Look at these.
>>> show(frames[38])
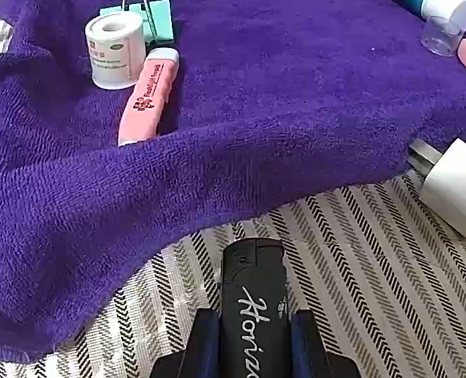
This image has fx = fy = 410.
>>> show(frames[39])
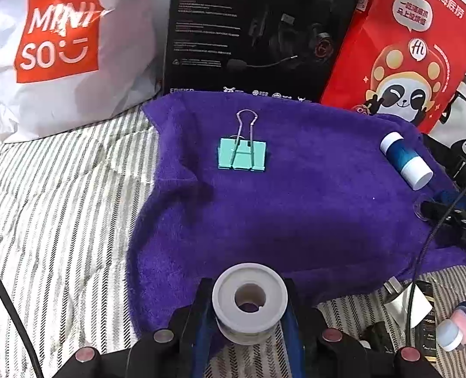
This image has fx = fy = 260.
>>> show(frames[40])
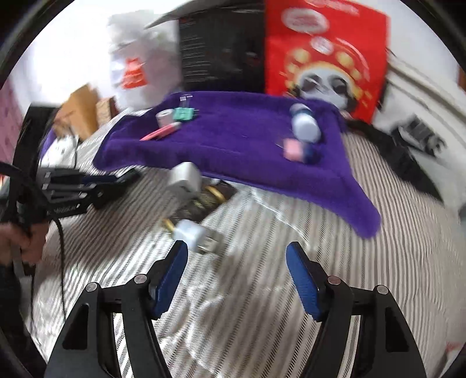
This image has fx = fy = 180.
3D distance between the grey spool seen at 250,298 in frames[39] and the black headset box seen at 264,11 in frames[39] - 27.9 centimetres
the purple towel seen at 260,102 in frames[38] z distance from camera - 19.1 centimetres
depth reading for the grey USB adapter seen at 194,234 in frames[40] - 13.4 centimetres
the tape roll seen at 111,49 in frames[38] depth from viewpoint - 17.8 centimetres
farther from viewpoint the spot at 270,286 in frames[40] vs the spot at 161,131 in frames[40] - the spot at 161,131 in frames[40]
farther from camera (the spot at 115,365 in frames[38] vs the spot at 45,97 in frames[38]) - the spot at 45,97 in frames[38]
